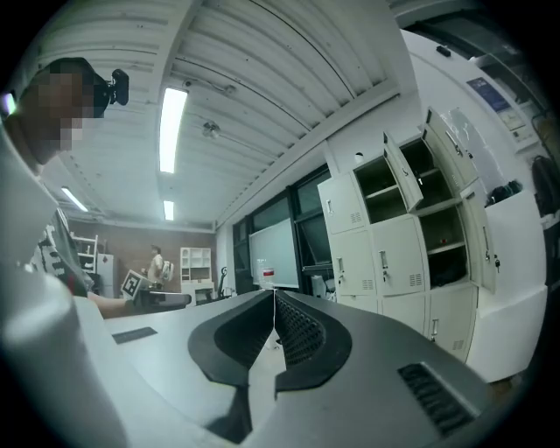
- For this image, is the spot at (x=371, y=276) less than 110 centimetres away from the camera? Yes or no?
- yes
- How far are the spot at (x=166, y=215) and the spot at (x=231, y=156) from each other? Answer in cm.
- 235.3 centimetres
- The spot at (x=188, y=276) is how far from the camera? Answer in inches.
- 142.6 inches
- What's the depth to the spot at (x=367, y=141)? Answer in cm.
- 114.6 centimetres
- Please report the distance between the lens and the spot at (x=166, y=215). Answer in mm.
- 2737 millimetres
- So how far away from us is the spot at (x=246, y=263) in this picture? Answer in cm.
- 343.9 centimetres
